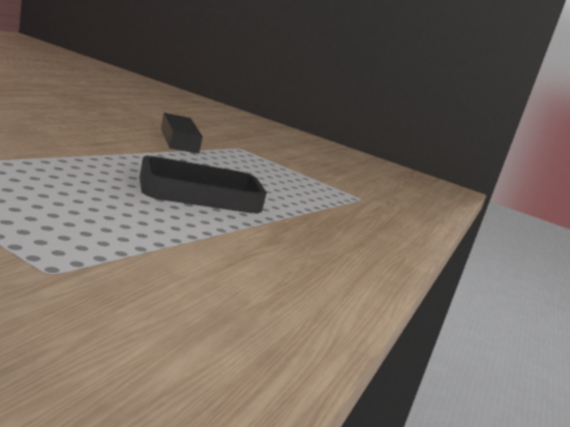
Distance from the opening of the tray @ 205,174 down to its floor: 0.6 inches
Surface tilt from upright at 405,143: 0°
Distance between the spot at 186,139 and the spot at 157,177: 8.9 inches
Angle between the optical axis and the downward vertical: 72°
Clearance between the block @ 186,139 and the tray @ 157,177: 5.4 inches
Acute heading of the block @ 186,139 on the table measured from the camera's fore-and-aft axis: 21°
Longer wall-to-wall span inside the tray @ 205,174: 4.8 inches
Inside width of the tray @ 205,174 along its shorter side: 2.9 inches
